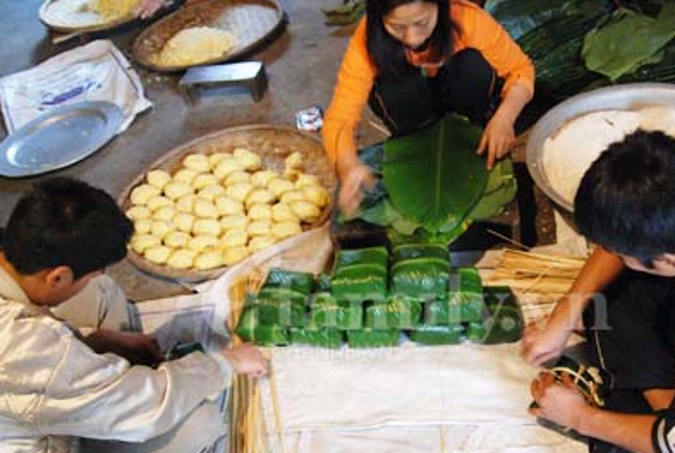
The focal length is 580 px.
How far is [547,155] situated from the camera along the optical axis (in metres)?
2.32

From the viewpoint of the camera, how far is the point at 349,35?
167 inches

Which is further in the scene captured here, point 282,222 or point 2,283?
point 282,222

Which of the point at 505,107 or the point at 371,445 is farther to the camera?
the point at 505,107

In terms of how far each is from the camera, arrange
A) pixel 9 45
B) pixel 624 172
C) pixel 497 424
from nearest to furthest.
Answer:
1. pixel 624 172
2. pixel 497 424
3. pixel 9 45

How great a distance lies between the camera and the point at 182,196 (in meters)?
2.84

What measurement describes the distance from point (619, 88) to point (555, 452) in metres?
1.55

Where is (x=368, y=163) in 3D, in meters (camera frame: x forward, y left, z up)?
(2.42, -0.13, 0.26)

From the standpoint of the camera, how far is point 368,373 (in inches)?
81.4

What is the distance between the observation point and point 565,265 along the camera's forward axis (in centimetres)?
211

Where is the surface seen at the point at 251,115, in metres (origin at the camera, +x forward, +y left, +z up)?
(3.70, 0.51, 0.68)

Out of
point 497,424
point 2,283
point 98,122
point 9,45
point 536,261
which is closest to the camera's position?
point 2,283

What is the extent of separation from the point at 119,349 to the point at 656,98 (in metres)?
2.31

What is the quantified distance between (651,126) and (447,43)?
2.86 ft

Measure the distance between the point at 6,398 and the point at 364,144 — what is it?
7.06ft

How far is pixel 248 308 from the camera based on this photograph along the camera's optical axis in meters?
2.13

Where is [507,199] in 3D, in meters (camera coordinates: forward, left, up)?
(2.12, -0.63, 0.10)

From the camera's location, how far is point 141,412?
1550 millimetres

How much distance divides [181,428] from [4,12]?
215 inches

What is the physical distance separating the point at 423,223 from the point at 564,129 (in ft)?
2.73

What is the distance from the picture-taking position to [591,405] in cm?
152

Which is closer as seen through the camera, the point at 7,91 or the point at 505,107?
the point at 505,107

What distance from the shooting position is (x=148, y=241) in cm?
266
